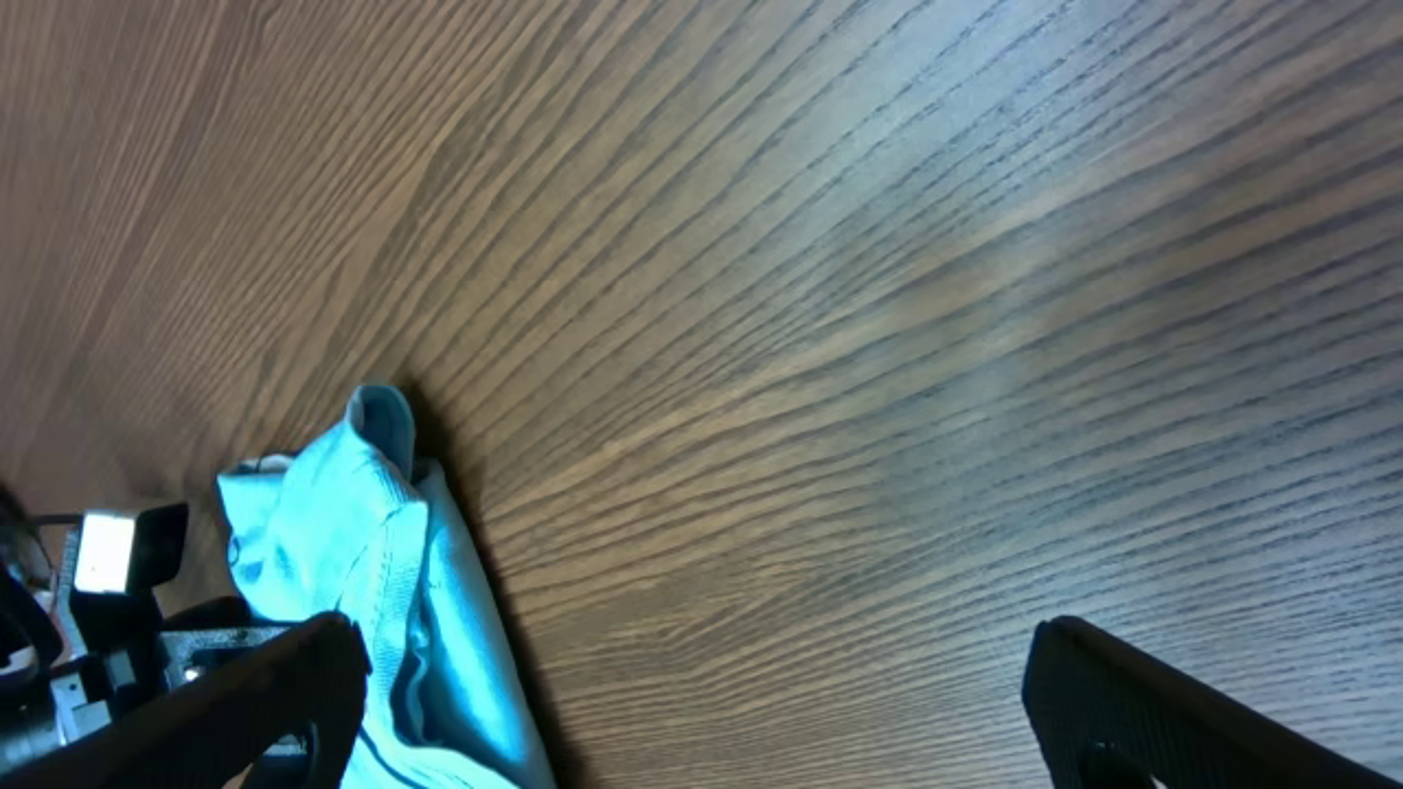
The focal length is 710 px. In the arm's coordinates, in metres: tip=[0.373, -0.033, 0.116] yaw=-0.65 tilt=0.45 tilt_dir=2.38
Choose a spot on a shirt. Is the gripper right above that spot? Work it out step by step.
Shirt: at (375, 573)
Going straight down, the gripper lands at: (889, 369)
Gap right in the image ≈ -0.187 m
Gap up in the image ≈ -0.107 m
Image right, in the arm's axes = (cos(yaw), sin(yaw)) = (cos(-0.65), sin(-0.65)) = (0.796, -0.605)
Image up, in the arm's axes = (-sin(yaw), cos(yaw)) = (0.605, 0.796)
Move = gap right × image right + gap up × image up = -0.187 × (0.796, -0.605) + (-0.107) × (0.605, 0.796) = (-0.214, 0.028) m
Target = tip + move = (0.373, -0.033) + (-0.214, 0.028) = (0.159, -0.005) m
Length of the move = √((-0.214)² + 0.028²) = 0.216 m
Lined up (within 0.02 m)? 0.216 ≥ 0.02, so no
